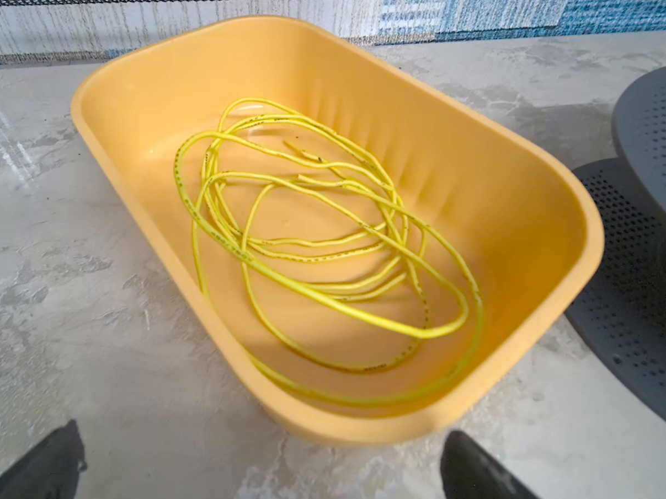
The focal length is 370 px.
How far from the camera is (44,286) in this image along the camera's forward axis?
0.595 ft

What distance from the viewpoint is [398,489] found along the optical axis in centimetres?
15.8

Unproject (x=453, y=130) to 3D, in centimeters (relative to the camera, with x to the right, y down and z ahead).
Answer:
(5.9, -5.8, 20.6)

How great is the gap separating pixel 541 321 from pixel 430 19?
1.241 feet

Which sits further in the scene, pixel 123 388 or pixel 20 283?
pixel 20 283

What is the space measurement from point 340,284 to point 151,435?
11.1cm

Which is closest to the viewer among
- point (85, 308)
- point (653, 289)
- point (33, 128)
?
point (85, 308)

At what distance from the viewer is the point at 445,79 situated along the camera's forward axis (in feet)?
1.148

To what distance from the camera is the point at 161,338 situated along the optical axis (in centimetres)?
17.6

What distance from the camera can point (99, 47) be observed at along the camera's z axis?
342 mm

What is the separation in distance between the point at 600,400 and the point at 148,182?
0.266 metres

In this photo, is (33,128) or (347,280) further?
(33,128)

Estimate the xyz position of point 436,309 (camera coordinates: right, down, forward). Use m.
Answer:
(0.050, 0.028, 0.203)

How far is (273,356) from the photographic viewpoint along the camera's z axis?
176 mm

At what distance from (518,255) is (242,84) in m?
0.206

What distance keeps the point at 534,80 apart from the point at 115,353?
0.386 m

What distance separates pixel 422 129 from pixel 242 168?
0.115m

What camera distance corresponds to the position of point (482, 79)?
1.165 ft

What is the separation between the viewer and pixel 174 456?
14.8 cm

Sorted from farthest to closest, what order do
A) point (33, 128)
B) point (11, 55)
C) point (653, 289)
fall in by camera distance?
point (11, 55)
point (33, 128)
point (653, 289)

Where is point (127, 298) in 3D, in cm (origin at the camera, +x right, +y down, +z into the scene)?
(-11.2, 2.5, 18.5)

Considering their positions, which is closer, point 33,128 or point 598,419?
point 598,419

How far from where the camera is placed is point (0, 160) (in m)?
0.232
